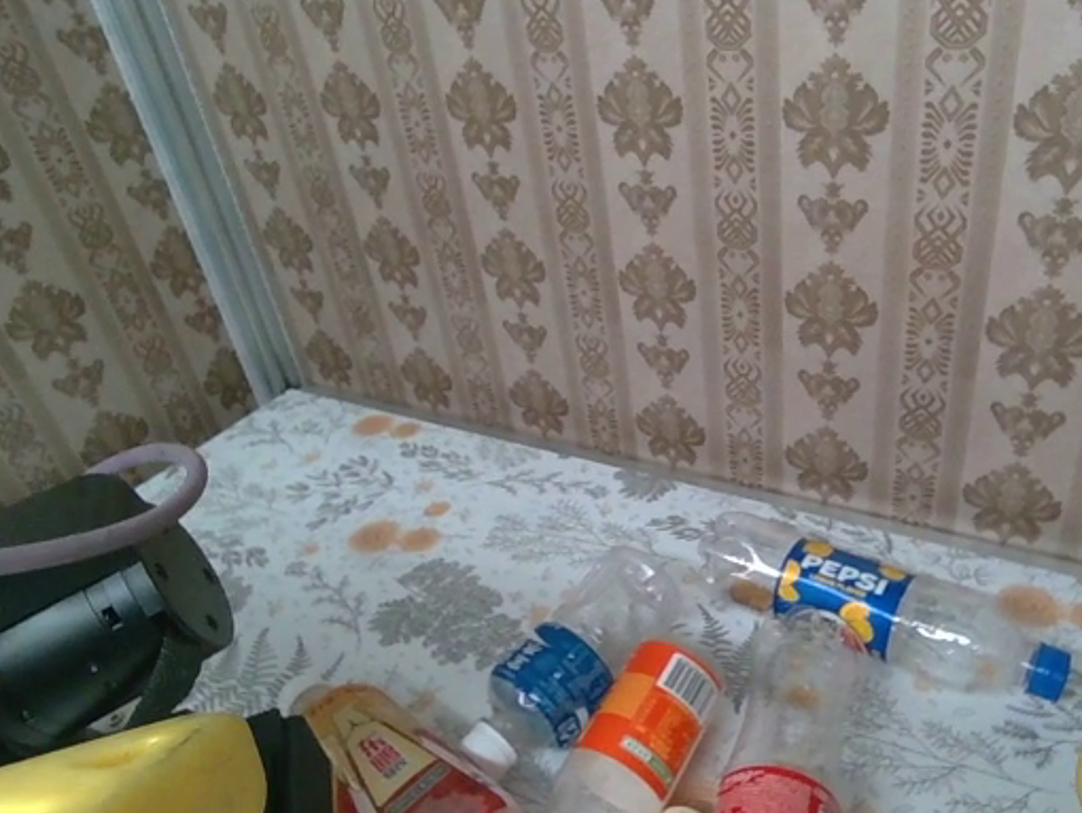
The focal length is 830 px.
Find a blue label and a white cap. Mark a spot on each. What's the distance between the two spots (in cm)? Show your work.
Blue label: at (556, 676), depth ≈ 47.0 cm
White cap: at (486, 746), depth ≈ 45.8 cm
Difference across the image ≈ 5.2 cm
Depth difference = 47.0 - 45.8 = 1.2 cm
Distance = √(difference across the image² + depth difference²) = √(5.2² + 1.2²) = 5.3 cm
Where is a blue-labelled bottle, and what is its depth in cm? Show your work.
Position in the image: (938, 629)
Opposite edges: (701, 546), (1067, 676)
Size in the image = √((1067 - 701)² + (676 - 546)²) = 388 px
Actual size ≈ 23.2 cm
Depth = focal length · actual size / size in the image = 830 · 23.2 / 388 = 49.6 cm
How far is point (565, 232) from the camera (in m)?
0.67
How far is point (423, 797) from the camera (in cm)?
40.4
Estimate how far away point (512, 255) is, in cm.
71.0
